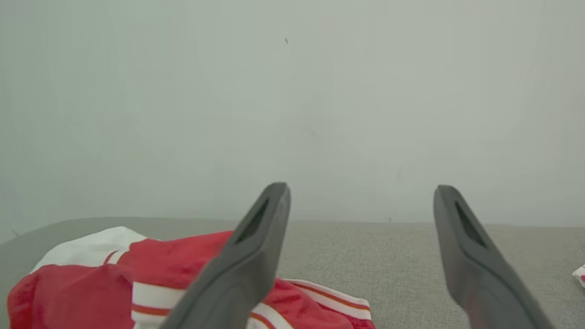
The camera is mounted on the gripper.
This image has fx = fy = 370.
Say whether point (326, 42) sits closer to the lens than point (255, 221) does. Reply YES or NO. NO
Work out whether point (208, 150) or point (482, 90) is the more distant one. Farther: point (208, 150)
is point (35, 33) nearer to camera compared to point (494, 279)
Reply YES or NO. NO
Point (393, 146) — depth? Measure in millimetres. The camera is 622 mm from point (393, 146).
Can you measure point (35, 33) to point (393, 146)? Measure in millimetres. 760 mm
